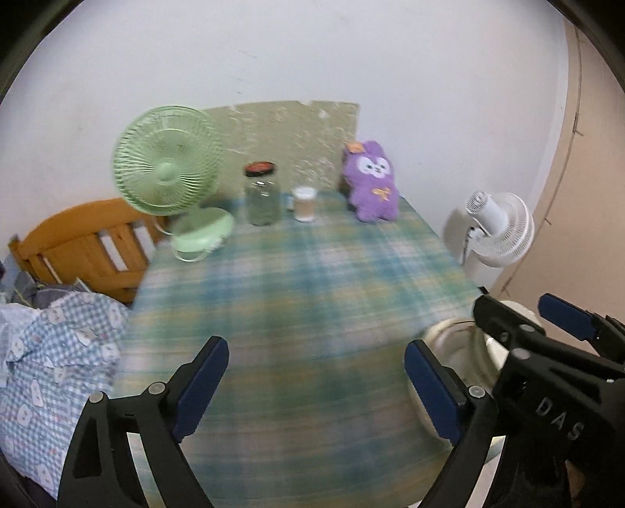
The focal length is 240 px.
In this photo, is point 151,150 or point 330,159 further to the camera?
point 330,159

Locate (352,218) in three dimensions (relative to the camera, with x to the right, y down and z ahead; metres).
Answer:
(0.095, -0.139, 0.601)

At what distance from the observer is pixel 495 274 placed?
1211 millimetres

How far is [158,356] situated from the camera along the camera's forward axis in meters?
0.311

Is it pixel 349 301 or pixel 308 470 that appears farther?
pixel 349 301

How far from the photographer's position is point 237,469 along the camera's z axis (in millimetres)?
211

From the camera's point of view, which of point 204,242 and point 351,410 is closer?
point 351,410

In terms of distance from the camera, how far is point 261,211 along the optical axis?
1.754ft

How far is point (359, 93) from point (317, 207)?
343 millimetres

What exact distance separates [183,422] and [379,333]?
34.0 cm

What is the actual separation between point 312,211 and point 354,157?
0.182 m

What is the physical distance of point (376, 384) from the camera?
12.01 inches

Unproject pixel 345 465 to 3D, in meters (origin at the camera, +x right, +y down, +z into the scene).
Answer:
(0.038, 0.236, 0.224)

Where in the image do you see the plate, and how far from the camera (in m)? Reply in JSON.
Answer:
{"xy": [449, 340], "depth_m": 0.300}

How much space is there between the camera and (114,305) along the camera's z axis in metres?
0.625

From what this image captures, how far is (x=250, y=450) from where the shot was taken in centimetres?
23.3

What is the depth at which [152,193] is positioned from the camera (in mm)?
337

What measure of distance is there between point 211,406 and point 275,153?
0.587m
